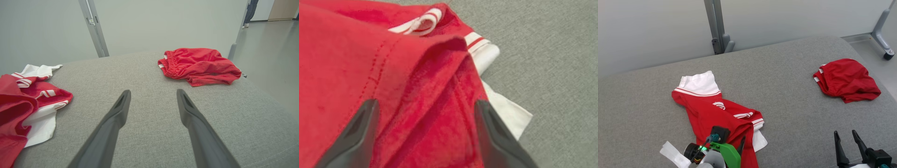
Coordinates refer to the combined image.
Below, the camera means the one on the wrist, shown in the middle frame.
How far away from the viewer does point x=580, y=104 sit, in inches? Round it. Number only.
Answer: 8
Need depth of point x=531, y=44 from the camera. Use inches. Round it. Number only.
Answer: 8
Which sits further from the lens, point x=499, y=77 or point x=505, y=148?
Answer: point x=499, y=77
What's the distance from my viewpoint to point x=541, y=119, in inches? Round it. Number only.
Answer: 7
What's the distance from my viewpoint to point x=551, y=110, in inches? Round it. Number only.
Answer: 7
Find the distance between point x=541, y=119 and point x=571, y=30. Use inches. Round it. Number only.
Answer: 4
What is the distance between the camera and point x=571, y=30, in inches? Round it. Number only.
Answer: 9
Q: distance between point x=551, y=110 and point x=580, y=104, in inches? Round it. Number only.
Answer: 1
